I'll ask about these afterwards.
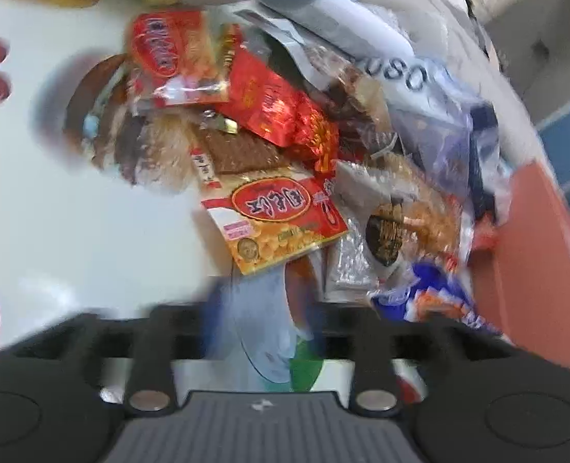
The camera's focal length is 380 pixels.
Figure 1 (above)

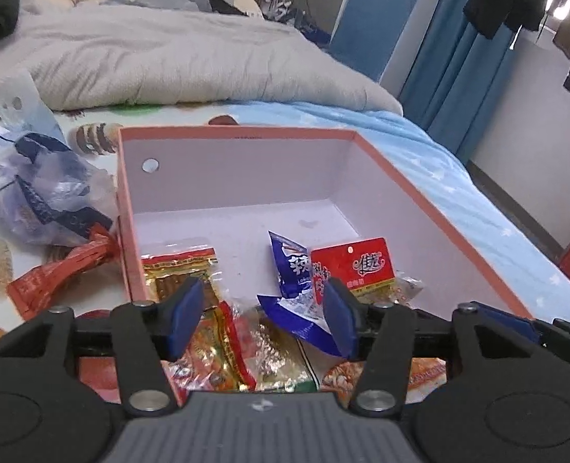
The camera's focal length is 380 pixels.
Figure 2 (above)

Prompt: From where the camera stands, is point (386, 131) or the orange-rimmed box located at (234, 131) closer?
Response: the orange-rimmed box located at (234, 131)

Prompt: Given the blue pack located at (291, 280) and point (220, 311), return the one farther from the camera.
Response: the blue pack located at (291, 280)

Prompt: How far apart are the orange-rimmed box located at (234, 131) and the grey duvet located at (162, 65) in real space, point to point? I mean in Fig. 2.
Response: 12.7 inches

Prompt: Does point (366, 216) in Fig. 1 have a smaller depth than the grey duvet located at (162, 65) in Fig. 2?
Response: yes

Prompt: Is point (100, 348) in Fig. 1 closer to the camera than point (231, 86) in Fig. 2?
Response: yes

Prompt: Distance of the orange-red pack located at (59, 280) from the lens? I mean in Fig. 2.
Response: 11.6 inches

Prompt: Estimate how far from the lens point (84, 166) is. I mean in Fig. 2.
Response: 14.1 inches

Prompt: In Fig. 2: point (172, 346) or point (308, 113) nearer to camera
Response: point (172, 346)

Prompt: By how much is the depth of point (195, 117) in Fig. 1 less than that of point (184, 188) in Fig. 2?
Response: 8.7 inches

